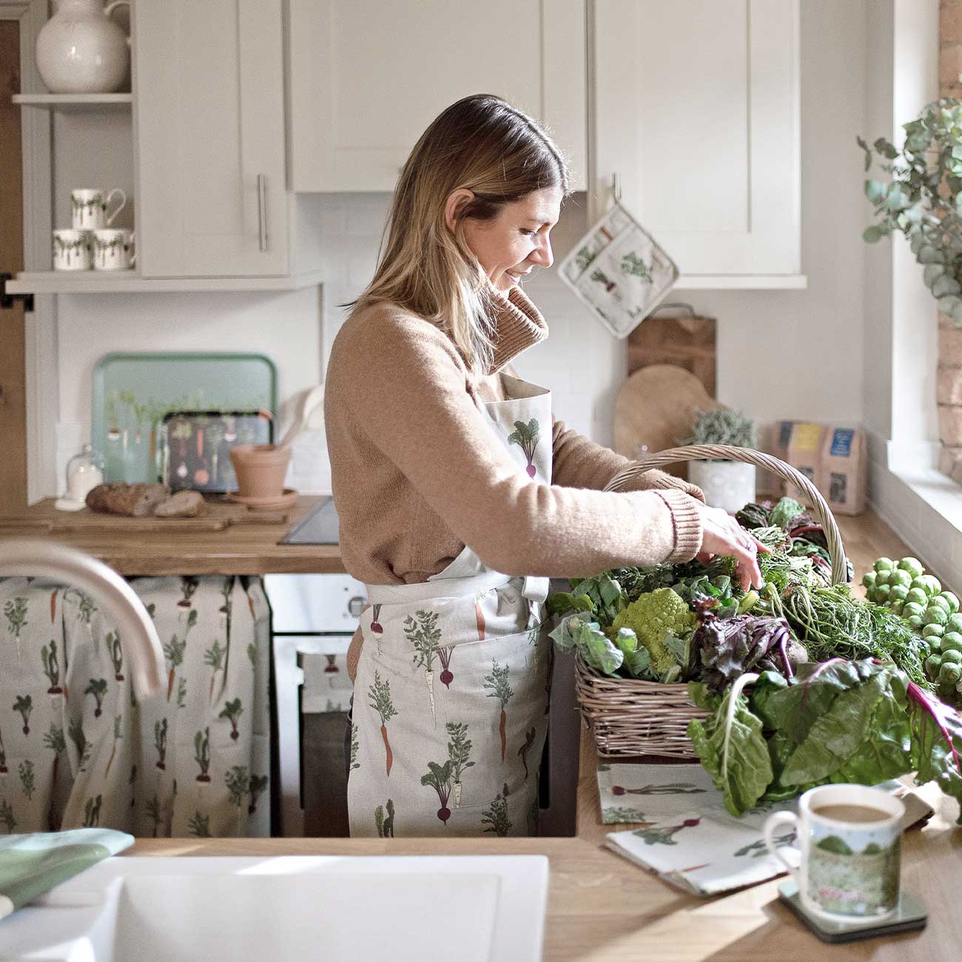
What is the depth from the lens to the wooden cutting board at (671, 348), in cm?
347.1
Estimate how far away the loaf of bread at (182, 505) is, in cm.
303.1
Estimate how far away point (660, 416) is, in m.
3.447
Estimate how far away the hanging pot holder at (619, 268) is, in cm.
312.1
